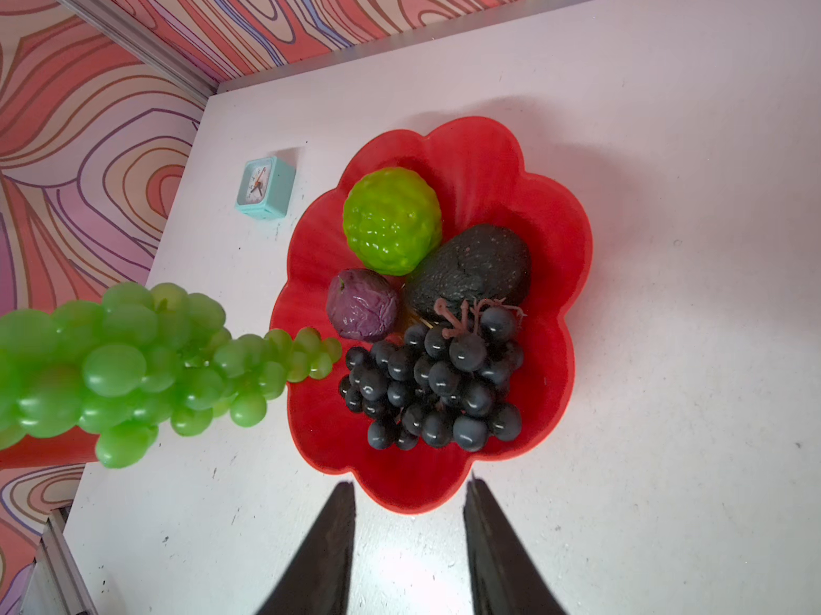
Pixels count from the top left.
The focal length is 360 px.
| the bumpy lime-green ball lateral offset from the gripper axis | left 1.8 cm |
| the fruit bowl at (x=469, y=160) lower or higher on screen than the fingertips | higher |
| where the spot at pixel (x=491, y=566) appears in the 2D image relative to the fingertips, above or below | below |
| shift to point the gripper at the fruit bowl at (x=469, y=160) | right 3.9 cm, up 5.5 cm |
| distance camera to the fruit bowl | 26.4 cm |
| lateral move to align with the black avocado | right 3.9 cm |
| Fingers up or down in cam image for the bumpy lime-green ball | up |
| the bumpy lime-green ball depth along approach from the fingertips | 18.5 cm |
